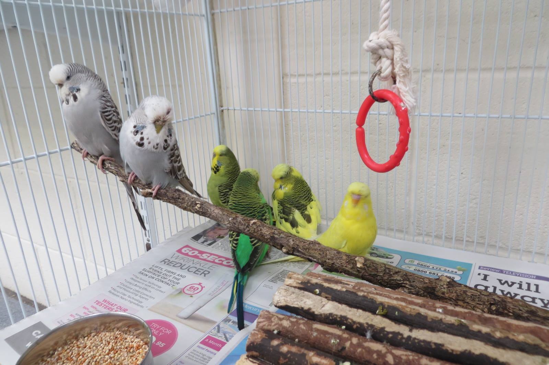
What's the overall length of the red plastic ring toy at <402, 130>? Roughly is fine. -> 0.06 m.
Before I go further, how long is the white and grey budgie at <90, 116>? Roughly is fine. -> 0.17 m.
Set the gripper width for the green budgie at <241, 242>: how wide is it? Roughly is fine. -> 0.05 m.
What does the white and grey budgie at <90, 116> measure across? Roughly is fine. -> 0.05 m.
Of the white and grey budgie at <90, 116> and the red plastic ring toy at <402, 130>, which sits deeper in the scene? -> The white and grey budgie.
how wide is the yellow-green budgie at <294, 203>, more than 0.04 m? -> Yes.
